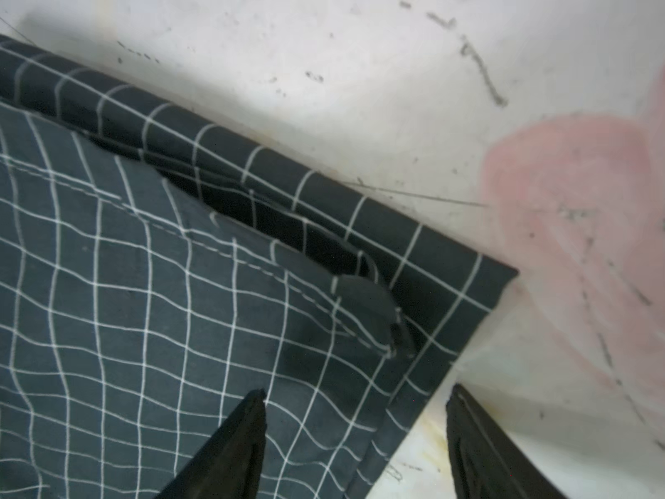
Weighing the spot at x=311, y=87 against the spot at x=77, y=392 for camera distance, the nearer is the spot at x=311, y=87.
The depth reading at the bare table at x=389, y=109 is 7.8cm.
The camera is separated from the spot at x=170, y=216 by 9.6cm.
